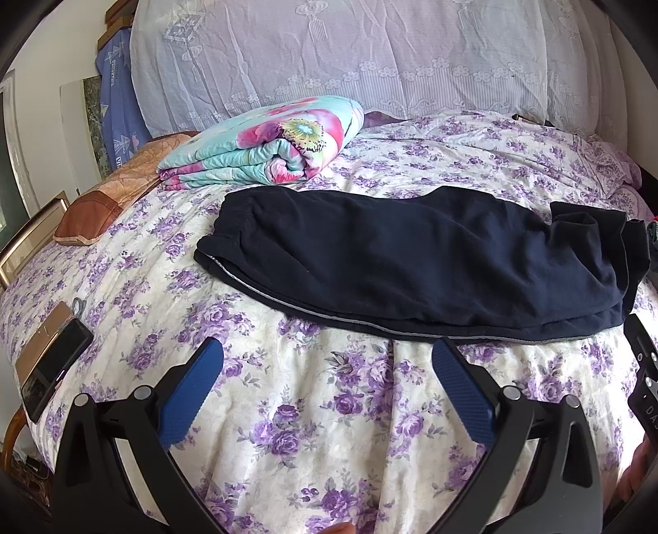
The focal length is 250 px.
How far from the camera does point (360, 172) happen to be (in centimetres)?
45.4

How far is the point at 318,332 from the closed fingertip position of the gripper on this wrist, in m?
0.082

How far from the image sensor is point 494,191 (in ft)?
1.259

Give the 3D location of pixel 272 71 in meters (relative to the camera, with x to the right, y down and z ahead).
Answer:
(-0.178, -0.639, 0.618)

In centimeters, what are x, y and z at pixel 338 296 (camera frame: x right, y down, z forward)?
(1.0, 2.3, 21.5)

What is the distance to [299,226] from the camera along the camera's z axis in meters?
0.282

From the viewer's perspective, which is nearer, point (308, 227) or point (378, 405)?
point (378, 405)

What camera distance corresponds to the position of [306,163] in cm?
42.1

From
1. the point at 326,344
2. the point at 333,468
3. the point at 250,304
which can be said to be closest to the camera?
the point at 333,468

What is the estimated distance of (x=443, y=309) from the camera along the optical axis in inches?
7.33

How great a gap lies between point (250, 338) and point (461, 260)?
0.215 m

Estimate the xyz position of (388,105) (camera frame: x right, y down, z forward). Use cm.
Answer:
(18.7, -50.4, 64.5)

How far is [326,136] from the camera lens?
435 mm

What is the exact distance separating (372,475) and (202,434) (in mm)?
115

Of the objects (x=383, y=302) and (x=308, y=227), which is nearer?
(x=383, y=302)

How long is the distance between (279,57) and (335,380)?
867 mm

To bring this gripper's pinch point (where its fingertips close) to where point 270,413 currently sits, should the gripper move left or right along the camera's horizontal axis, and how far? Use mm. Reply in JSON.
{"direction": "left", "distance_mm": 40}

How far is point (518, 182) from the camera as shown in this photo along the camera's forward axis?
1.359ft

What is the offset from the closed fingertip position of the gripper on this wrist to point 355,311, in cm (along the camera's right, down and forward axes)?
(2.3, -0.1, 7.0)

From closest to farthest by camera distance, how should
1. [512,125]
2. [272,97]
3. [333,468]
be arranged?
1. [333,468]
2. [512,125]
3. [272,97]

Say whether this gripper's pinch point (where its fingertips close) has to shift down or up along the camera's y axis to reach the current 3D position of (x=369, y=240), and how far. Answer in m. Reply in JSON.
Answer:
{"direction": "up", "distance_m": 0.066}

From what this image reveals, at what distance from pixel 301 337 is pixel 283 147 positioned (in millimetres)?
333

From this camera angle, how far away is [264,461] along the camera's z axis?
0.129 meters

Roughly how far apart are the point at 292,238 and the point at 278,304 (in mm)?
78

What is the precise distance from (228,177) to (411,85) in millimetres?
581

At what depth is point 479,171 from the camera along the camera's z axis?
455mm
